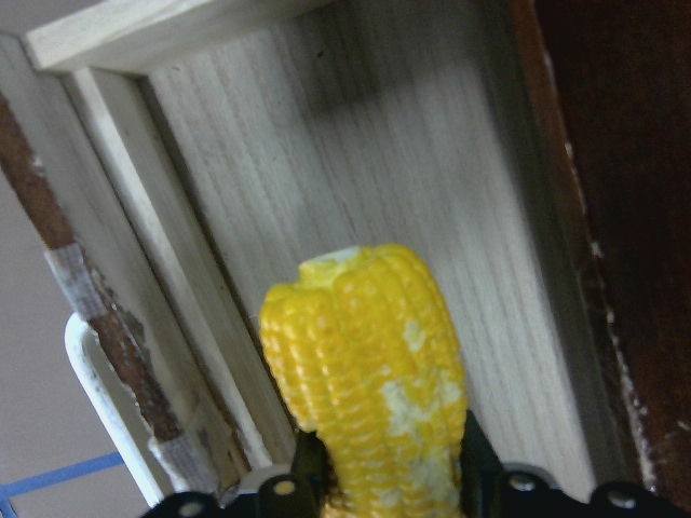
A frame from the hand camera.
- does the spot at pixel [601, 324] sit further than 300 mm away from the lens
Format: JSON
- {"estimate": false}
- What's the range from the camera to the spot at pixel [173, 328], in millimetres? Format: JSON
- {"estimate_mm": 160}
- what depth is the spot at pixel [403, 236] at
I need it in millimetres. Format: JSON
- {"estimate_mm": 209}
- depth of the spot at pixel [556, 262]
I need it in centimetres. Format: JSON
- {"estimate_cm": 22}
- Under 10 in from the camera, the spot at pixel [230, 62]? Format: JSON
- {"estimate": true}
